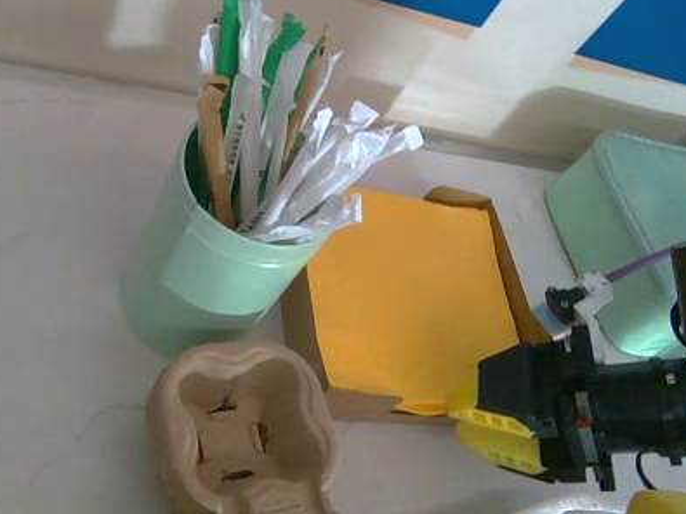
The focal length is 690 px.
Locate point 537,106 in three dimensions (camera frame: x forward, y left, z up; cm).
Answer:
(81.1, -21.9, 17.1)

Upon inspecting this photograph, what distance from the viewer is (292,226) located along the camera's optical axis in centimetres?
36.7

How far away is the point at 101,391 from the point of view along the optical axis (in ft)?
1.456

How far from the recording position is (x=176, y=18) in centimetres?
59.3

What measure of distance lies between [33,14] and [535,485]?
1.881 ft

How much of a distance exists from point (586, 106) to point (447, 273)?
354 millimetres

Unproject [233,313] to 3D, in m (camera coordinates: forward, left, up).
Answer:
(0.439, 0.071, -0.037)

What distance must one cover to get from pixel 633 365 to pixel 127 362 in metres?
0.329

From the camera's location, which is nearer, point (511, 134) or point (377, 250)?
point (377, 250)

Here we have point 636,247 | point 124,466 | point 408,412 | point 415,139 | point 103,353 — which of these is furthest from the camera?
point 636,247

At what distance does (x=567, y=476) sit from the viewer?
0.452 meters

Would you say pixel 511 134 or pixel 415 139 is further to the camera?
pixel 511 134

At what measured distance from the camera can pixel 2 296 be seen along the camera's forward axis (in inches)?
17.62

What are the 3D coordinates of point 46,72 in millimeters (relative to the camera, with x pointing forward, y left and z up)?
(584, 263, 165)

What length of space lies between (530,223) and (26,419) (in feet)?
1.837

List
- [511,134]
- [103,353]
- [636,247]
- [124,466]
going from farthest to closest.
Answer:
[511,134]
[636,247]
[103,353]
[124,466]

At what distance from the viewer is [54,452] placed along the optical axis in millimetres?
408

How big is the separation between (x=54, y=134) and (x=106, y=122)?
0.162ft

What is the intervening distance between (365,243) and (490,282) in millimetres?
123

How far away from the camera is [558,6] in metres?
0.688

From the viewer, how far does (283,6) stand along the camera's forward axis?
2.006ft

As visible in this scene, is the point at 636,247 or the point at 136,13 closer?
the point at 136,13

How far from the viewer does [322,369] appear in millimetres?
477
